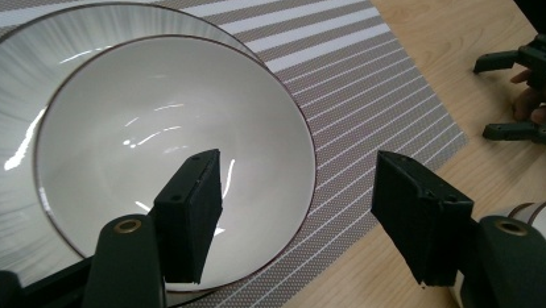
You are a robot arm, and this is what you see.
**Question:** Need depth of the plate located at x=19, y=109 from the camera. Give it in millimeters.
**Answer:** 154 mm

**Question:** How far away does the bowl located at x=172, y=161 sit from the point where this was shot? Give it in millimeters.
**Answer:** 184 mm

**Question:** Say the depth of pixel x=402, y=187. Give it in millimeters.
**Answer:** 85 mm

**Question:** How far is the bowl located at x=172, y=161 away from the plate located at x=19, y=109? Give it in millimeters.
**Answer:** 84 mm

**Question:** If you measured straight from pixel x=485, y=66 to pixel x=89, y=211 with a ruler, what would you get? Give it in millimeters.
**Answer:** 435 mm

**Question:** How long would a straight line from pixel x=402, y=187 to pixel x=389, y=192 be? Give it in millimeters.
**Answer:** 8 mm

